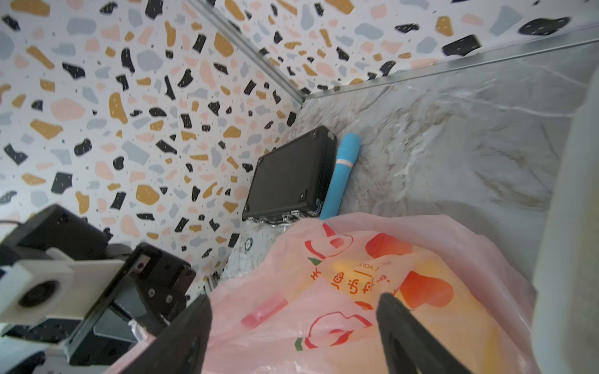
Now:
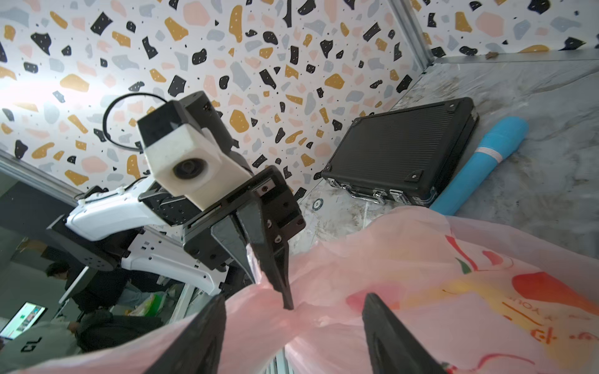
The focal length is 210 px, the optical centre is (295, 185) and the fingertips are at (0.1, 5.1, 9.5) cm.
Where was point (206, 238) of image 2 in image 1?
[93, 340]
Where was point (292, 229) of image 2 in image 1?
[184, 283]
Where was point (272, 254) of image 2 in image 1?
[155, 315]
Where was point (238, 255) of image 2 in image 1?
[127, 335]
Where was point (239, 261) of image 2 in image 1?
[130, 339]
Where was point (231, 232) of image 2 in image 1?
[114, 320]
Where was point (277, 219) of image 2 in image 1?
[166, 282]
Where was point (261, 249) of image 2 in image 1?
[146, 317]
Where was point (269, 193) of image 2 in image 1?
[148, 266]
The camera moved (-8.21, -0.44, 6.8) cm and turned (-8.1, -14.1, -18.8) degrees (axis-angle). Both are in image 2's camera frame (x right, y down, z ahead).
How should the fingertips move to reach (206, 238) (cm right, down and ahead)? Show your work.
Match in image 1: (93, 340)
Lens distortion: small
Without the rotation = (93, 340) rotated by (8.1, 14.1, 18.8) degrees = (159, 229)
Shift in x = 159 − 206 = -47 px
Pixels from centre = 159 − 295 = -136 px
Depth = (focal length × move right − pixels from centre × move ahead) / shift = (210 × (-8.21) − (-136) × 6.8) / (-47) = (-1724.1 − (-924.8)) / (-47) = -799.3 / (-47) = 17.0 cm
Right of the camera ≈ -7.1 cm
Down from the camera ≈ 4.0 cm
Offset = (right, down, depth) − fingertips = (-7.1, 4.0, 17.0) − (0.1, 5.1, 9.5) = (-7.2, -1.1, 7.5) cm
Between the fingers? no
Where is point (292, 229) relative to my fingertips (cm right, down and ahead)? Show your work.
Match in image 1: (184, 283)
Lens distortion: small
Without the rotation = (184, 283) rotated by (8.1, 14.1, 18.8) degrees = (229, 215)
Shift in x = 229 − 292 = -63 px
Pixels from centre = 229 − 295 = -66 px
Depth = (focal length × move right − pixels from centre × move ahead) / shift = (210 × (-8.21) − (-66) × 6.8) / (-63) = (-1724.1 − (-448.8)) / (-63) = -1275.3 / (-63) = 20.2 cm
Right of the camera ≈ -0.2 cm
Down from the camera ≈ 3.9 cm
Offset = (right, down, depth) − fingertips = (-0.2, 3.9, 20.2) − (0.1, 5.1, 9.5) = (-0.3, -1.2, 10.7) cm
Between the fingers? no
